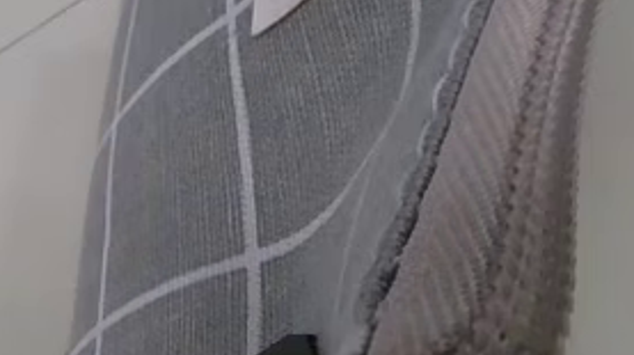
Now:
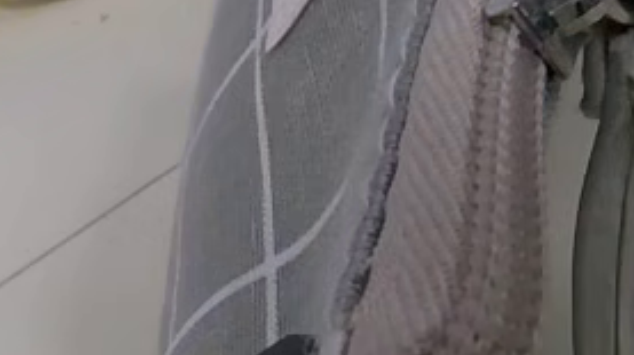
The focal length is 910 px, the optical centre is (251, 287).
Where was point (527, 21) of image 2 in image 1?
moved
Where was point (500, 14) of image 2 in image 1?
moved
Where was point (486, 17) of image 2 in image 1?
moved
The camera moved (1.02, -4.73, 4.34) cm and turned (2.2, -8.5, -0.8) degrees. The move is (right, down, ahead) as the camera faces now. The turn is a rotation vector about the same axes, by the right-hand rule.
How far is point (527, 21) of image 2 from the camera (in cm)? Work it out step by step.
In image 1: it moved, so can't triangulate
Estimated depth ~ 7.1 cm
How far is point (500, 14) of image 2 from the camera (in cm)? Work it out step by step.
In image 1: it moved, so can't triangulate
Estimated depth ~ 7.1 cm
